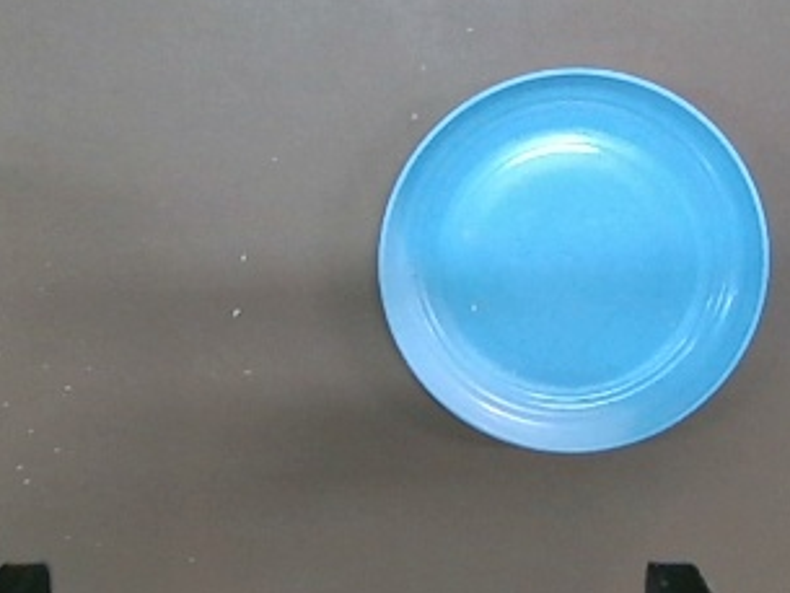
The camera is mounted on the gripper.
Question: Would the blue plate at <576, 234> get closer to the centre if the camera's view shifted left?
Answer: No

Question: Would turning the camera left swing it away from or toward the blue plate at <576, 234>?
Answer: Away from

